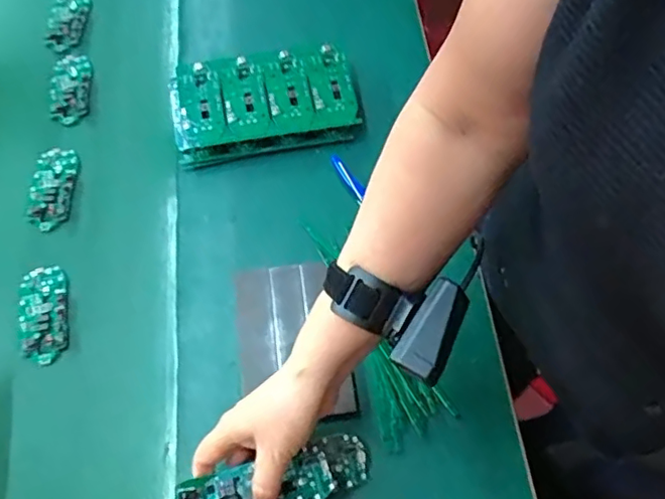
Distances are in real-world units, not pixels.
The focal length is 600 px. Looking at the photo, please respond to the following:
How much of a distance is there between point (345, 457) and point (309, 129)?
1.143 feet

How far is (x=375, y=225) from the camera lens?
0.409m

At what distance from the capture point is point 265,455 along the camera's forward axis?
0.434 m

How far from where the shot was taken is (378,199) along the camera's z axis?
0.409 m

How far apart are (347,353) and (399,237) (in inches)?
3.71

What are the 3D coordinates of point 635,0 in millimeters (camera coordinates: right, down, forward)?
(100, -82, 196)

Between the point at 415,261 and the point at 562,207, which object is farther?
the point at 415,261

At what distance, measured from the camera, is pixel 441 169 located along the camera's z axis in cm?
39.1

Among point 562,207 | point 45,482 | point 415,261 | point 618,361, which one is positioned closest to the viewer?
point 562,207

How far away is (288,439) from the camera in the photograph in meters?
0.431

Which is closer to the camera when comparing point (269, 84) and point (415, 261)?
point (415, 261)

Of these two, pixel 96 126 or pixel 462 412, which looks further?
pixel 96 126

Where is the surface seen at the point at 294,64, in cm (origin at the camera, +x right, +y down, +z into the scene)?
(-4.4, -21.5, 69.3)

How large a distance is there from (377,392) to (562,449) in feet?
0.556

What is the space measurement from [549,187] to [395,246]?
13.2 cm

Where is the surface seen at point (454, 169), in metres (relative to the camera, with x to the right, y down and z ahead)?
(0.080, -0.052, 0.390)

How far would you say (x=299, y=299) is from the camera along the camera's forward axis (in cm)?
58.4

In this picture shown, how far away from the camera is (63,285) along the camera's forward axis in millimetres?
602

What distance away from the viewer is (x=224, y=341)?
1.884 feet

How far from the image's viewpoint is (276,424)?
0.432 m

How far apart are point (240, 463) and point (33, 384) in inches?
9.00

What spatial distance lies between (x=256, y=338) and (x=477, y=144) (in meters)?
0.295

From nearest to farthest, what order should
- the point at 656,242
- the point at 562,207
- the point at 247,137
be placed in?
the point at 656,242 < the point at 562,207 < the point at 247,137
